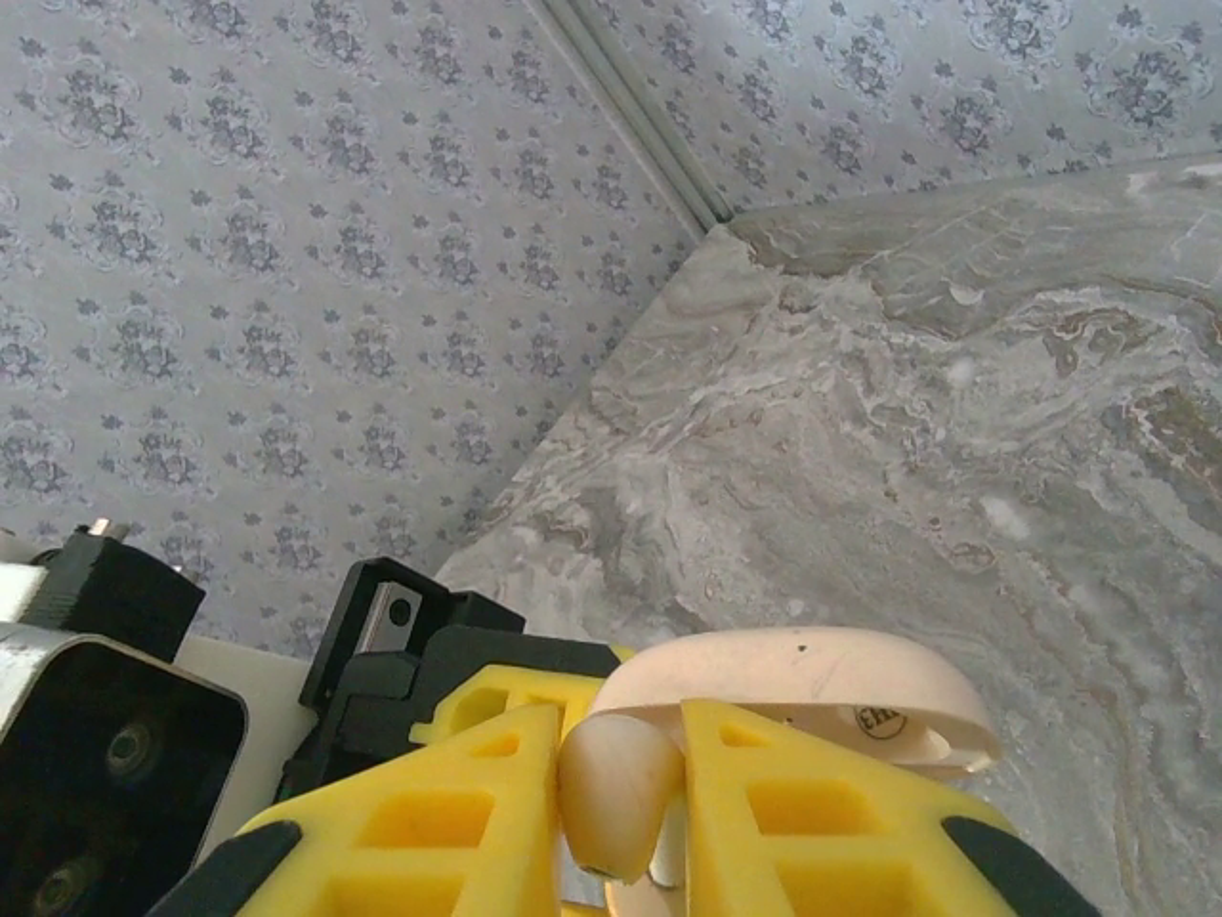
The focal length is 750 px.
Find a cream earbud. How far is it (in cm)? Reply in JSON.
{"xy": [615, 793], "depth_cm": 8.4}
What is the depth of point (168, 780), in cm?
11.0
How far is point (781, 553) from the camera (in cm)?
43.6
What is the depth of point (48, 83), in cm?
51.5
